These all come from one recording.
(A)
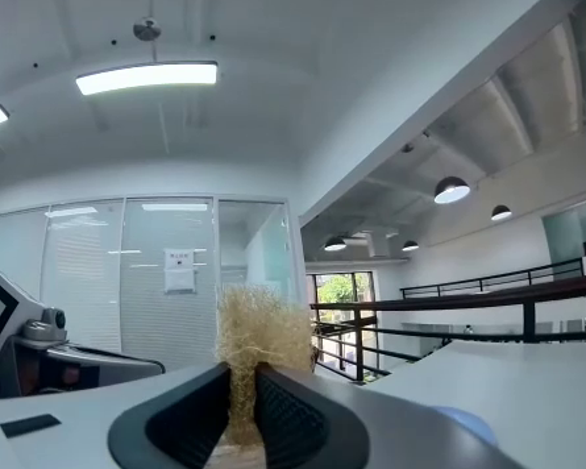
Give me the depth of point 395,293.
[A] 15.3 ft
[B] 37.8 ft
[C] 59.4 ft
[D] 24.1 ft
D
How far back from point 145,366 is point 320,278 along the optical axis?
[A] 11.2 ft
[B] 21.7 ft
B
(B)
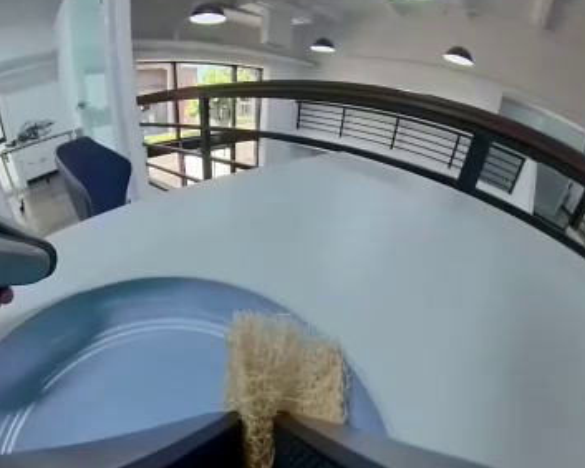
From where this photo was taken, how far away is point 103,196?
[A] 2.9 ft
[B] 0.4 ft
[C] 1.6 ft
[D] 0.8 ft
A
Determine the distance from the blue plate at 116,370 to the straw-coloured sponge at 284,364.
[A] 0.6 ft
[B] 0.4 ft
B
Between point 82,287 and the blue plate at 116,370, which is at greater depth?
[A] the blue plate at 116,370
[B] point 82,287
B
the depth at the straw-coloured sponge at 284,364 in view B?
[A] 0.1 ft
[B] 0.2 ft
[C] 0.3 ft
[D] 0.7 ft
C
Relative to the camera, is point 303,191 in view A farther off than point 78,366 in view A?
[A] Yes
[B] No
A
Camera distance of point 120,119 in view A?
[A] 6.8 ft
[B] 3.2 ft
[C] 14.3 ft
A
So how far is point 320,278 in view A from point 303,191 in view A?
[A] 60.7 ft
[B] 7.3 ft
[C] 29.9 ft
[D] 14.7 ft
D
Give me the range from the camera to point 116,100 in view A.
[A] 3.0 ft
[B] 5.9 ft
B
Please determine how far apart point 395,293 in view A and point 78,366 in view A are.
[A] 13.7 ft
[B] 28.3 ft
B
